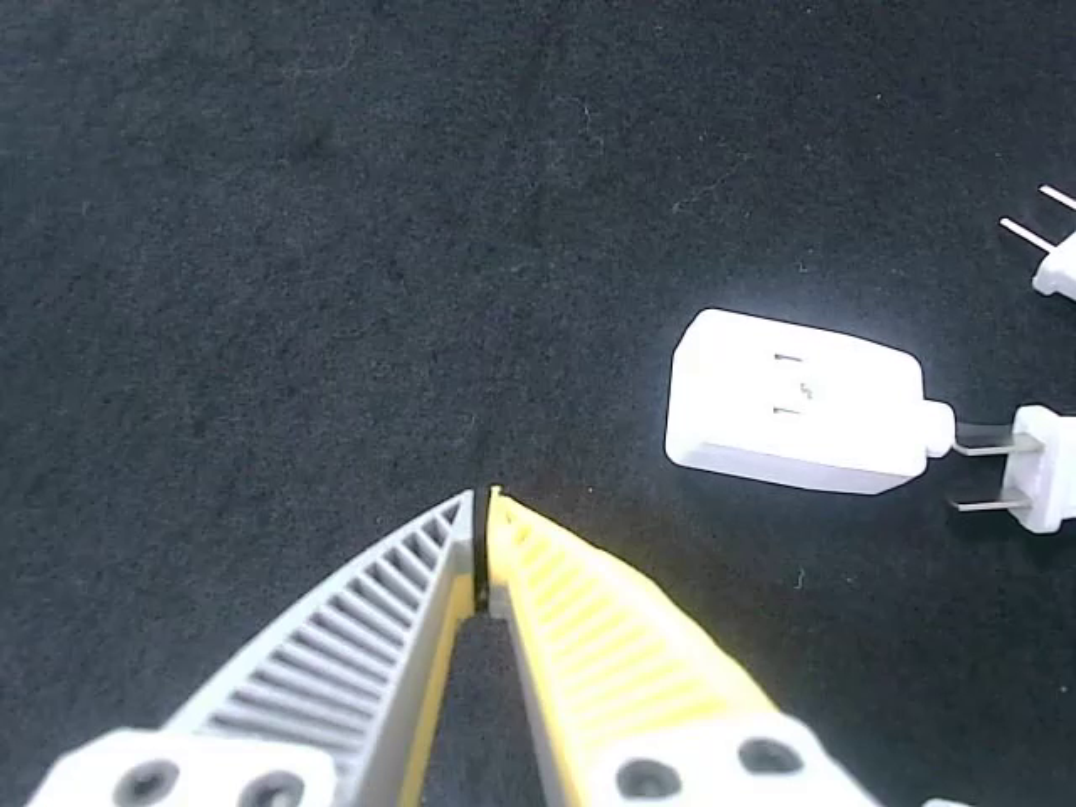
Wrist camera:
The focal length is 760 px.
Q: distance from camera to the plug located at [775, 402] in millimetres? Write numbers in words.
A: one hundred fifty millimetres
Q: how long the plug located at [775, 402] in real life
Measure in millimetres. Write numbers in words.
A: fifty-eight millimetres
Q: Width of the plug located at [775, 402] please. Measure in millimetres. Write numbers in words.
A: thirty-two millimetres
